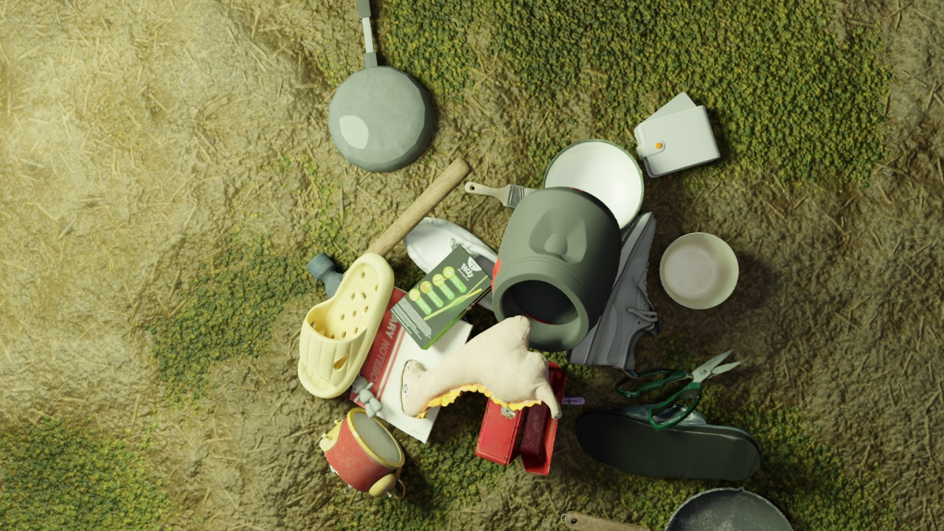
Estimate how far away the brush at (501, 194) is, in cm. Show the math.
Edges: (464, 183), (531, 193)
True size across the line of sight ≈ 10.9 cm
Size in pixels = √((531 - 464)² + (193 - 183)²) = 68 px
Focal length ≈ 680 px
Depth = focal length × true size / size in pixels = 680 × 10.9 / 68 = 109.0 cm
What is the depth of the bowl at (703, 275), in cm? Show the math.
Edges: (659, 270), (739, 270)
True size across the line of sight ≈ 12.3 cm
Size in pixels = 739 - 659 = 80 px
Depth = focal length × true size / size in pixels = 680 × 12.3 / 80 = 104.5 cm
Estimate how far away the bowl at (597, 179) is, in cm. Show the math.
Edges: (552, 159), (641, 206)
True size across the line of sight ≈ 15.6 cm
Size in pixels = √((641 - 552)² + (206 - 159)²) = 101 px
Depth = focal length × true size / size in pixels = 680 × 15.6 / 101 = 105.0 cm
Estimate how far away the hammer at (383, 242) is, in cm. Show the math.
Edges: (318, 280), (468, 163)
True size across the line of sight ≈ 29.7 cm
Size in pixels = √((468 - 318)² + (280 - 163)²) = 190 px
Depth = focal length × true size / size in pixels = 680 × 29.7 / 190 = 106.3 cm
